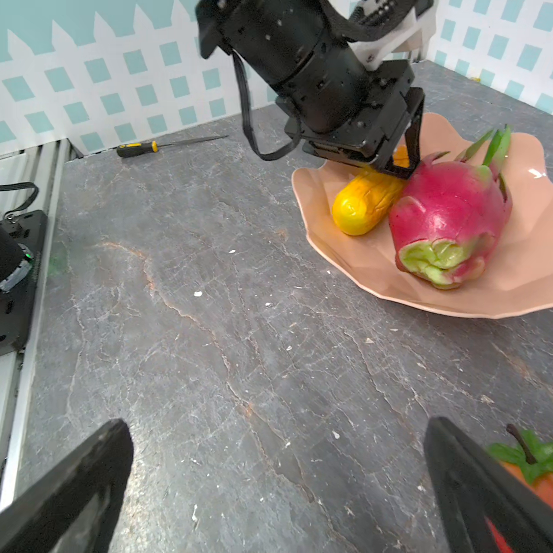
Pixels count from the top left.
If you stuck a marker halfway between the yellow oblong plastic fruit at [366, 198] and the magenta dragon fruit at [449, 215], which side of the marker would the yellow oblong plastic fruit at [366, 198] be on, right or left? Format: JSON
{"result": "left"}
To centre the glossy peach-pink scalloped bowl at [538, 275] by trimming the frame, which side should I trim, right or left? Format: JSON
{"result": "left"}
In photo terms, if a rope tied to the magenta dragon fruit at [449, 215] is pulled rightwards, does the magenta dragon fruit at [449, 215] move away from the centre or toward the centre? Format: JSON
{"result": "away from the centre"}
